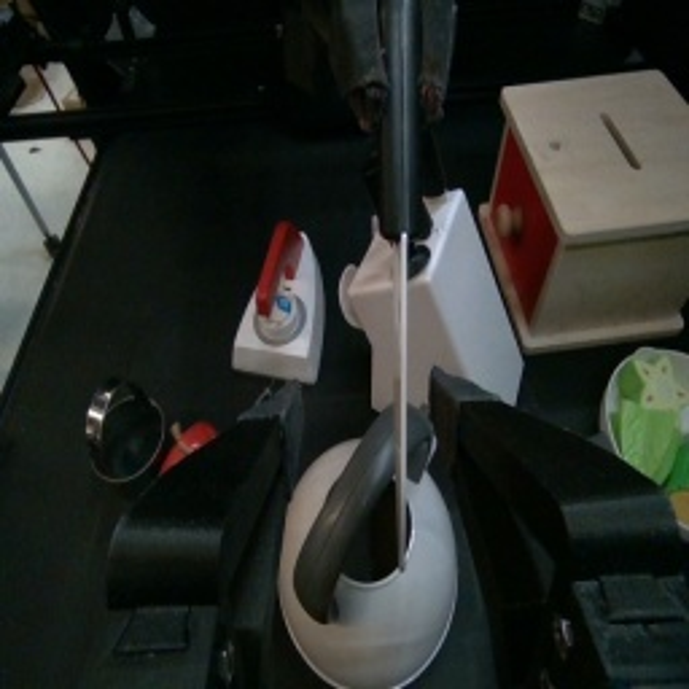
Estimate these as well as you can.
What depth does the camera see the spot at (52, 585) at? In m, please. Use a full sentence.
Along the camera's viewing axis, the spot at (52, 585) is 0.311 meters out.
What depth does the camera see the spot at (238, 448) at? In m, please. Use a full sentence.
Along the camera's viewing axis, the spot at (238, 448) is 0.099 meters out.
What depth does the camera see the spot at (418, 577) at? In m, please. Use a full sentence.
Along the camera's viewing axis, the spot at (418, 577) is 0.243 meters out.
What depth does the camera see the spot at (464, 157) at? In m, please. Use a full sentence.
Along the camera's viewing axis, the spot at (464, 157) is 0.555 meters out.
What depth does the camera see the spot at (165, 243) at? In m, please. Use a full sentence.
Along the camera's viewing axis, the spot at (165, 243) is 0.507 meters out.
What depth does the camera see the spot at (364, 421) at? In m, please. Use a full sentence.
Along the camera's viewing axis, the spot at (364, 421) is 0.365 meters out.
